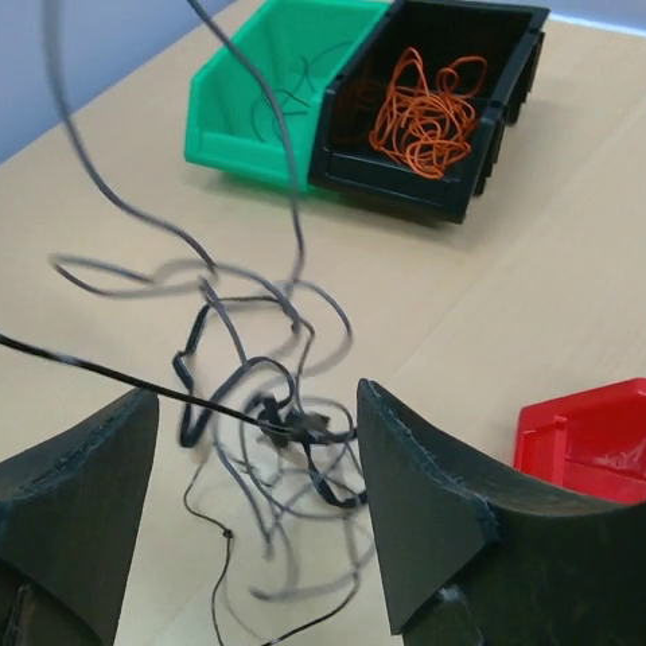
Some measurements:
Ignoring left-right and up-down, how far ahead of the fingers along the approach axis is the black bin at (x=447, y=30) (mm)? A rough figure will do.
372 millimetres.
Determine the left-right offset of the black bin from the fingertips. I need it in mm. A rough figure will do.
About 146 millimetres right, I think.
